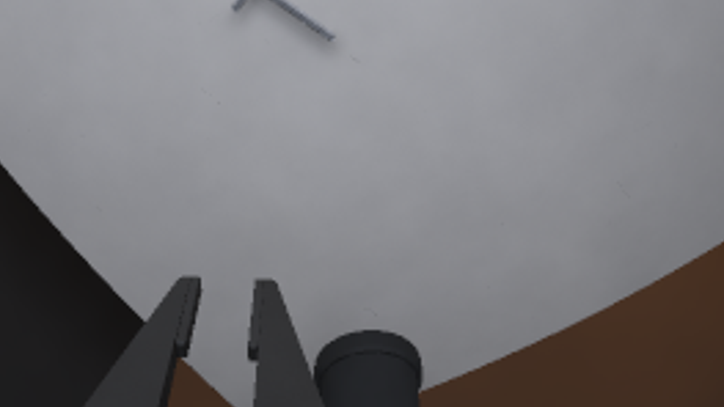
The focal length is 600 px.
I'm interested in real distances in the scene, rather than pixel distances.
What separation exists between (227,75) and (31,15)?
13.3cm

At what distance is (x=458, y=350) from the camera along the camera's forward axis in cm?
49.4

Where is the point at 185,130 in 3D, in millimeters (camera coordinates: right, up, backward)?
(-113, 46, -371)

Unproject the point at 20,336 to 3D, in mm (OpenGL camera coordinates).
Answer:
(-392, -166, -611)

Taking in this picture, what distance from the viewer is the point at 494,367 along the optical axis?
55.36 inches

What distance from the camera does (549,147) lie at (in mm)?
394

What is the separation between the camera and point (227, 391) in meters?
0.511

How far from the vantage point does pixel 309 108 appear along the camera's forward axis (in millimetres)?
368

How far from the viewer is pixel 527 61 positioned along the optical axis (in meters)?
0.360

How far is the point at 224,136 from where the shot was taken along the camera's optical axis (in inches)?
14.77

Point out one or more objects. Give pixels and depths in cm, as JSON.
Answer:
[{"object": "hex key", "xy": [284, 4], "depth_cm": 32.7}]

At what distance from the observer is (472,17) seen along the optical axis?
0.343 meters
